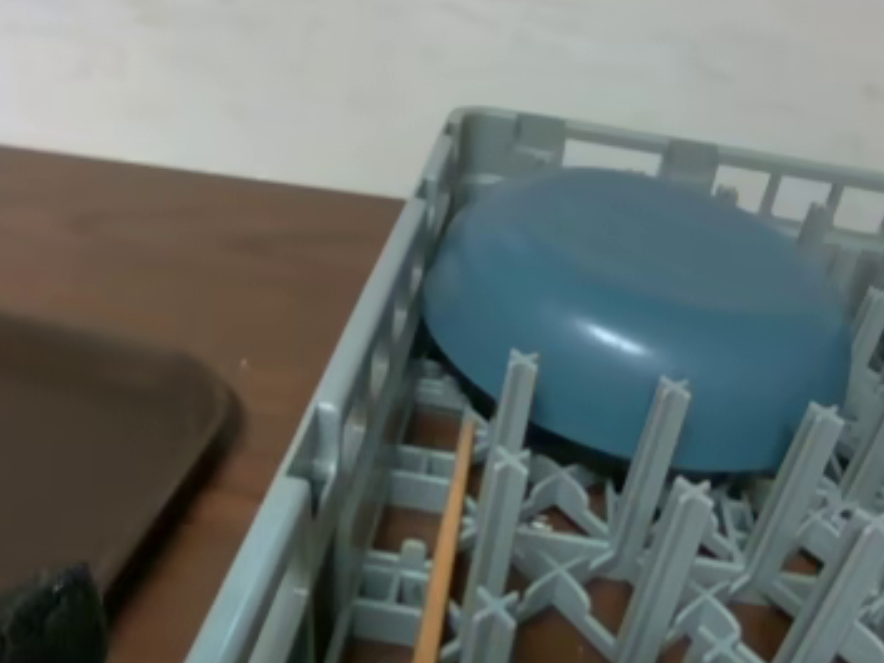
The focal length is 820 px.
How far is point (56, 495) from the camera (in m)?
0.315
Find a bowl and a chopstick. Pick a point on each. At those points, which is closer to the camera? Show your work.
Bowl: at (609, 272), depth ≈ 33.0 cm
Chopstick: at (425, 659), depth ≈ 25.7 cm
Depths: 25.7 < 33.0
Answer: chopstick
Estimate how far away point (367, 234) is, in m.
0.549
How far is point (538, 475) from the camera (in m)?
0.349
